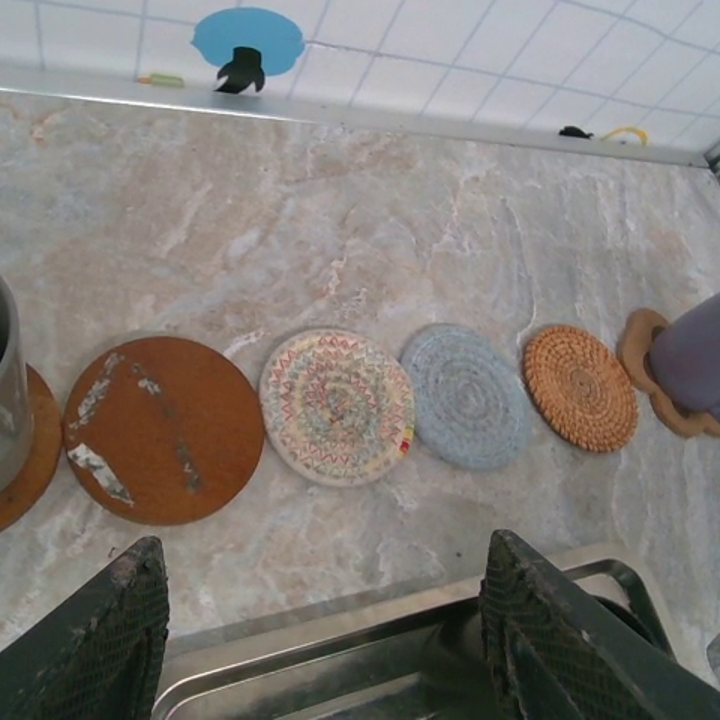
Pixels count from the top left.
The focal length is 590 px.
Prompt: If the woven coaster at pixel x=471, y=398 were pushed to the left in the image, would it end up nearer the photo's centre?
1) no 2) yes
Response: 2) yes

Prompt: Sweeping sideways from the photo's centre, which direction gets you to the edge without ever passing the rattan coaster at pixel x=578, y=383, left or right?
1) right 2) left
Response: 2) left

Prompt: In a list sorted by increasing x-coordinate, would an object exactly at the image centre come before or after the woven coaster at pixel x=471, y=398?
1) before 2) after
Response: 1) before

